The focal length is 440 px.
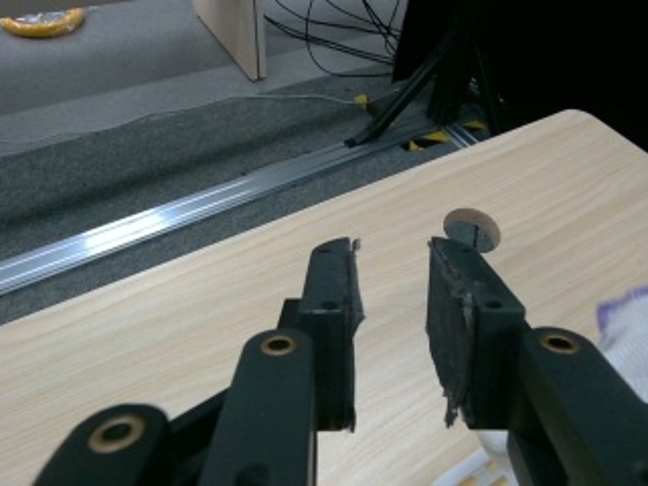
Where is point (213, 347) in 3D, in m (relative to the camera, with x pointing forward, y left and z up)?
(0.289, 0.071, -0.067)

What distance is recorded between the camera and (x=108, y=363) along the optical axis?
0.279m

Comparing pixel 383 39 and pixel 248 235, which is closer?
pixel 248 235

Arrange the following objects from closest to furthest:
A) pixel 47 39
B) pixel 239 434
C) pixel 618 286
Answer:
pixel 239 434 < pixel 618 286 < pixel 47 39

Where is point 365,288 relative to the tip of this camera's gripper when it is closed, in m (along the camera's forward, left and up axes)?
(0.210, -0.013, -0.026)

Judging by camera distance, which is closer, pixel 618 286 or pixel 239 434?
pixel 239 434

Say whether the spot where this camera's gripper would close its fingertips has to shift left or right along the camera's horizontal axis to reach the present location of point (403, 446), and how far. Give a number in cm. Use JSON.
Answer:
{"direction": "right", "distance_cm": 2.9}

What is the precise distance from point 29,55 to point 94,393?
172.6cm

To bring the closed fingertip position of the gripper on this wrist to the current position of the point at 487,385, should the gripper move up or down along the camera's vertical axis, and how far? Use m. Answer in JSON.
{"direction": "down", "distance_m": 0.018}

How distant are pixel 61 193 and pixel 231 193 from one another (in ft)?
1.415

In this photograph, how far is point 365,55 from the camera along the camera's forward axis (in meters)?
1.721

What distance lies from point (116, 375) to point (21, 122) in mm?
1387

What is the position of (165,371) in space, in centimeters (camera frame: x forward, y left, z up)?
(27.8, 9.7, -7.9)

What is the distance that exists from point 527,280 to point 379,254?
118 millimetres

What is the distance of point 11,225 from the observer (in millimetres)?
1113

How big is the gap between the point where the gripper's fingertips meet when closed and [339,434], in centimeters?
18.1

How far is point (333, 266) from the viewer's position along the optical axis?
0.095m

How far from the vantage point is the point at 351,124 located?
4.765 feet

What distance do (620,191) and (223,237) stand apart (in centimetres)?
90.9

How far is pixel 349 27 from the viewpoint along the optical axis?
1852 mm

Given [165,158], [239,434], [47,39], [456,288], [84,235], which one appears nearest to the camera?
[239,434]

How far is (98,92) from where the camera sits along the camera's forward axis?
1.468m

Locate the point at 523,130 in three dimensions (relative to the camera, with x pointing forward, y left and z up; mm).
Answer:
(455, -214, 121)

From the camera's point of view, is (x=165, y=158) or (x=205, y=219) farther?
(x=165, y=158)

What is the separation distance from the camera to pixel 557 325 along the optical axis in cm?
31.0

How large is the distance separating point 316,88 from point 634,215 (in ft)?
4.340

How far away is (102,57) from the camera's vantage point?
62.72 inches
